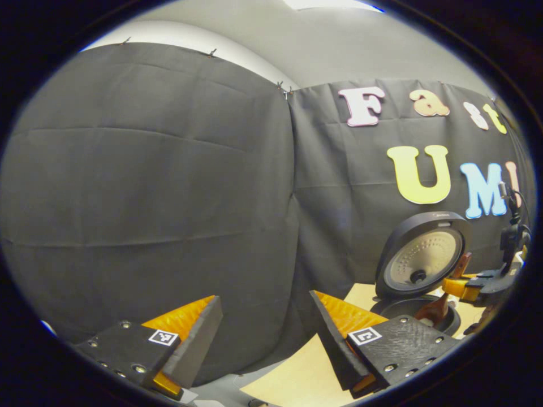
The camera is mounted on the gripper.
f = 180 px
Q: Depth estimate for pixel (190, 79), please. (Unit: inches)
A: 21.4
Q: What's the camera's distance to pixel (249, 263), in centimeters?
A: 71.5
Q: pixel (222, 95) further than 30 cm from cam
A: yes
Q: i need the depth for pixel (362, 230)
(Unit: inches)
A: 32.3
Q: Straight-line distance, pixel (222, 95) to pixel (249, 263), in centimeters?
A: 87.4
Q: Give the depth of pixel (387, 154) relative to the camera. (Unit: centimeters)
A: 75.0
